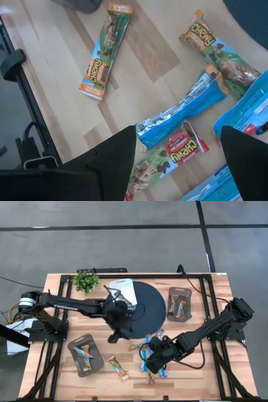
Question: how far in front of the tool tip is the blue bar at <181, 112>, along the approach
Reply in plain English.
Answer: The remaining forward travel before the fingers are even with the blue bar at <181, 112> is 9.0 cm.

Question: How much do the fingers need to go left or right to get in line with the blue bar at <181, 112>? Reply in plain English.
Answer: Seen from the wrist camera, the blue bar at <181, 112> is offset from the fingertips by 1.1 cm right.

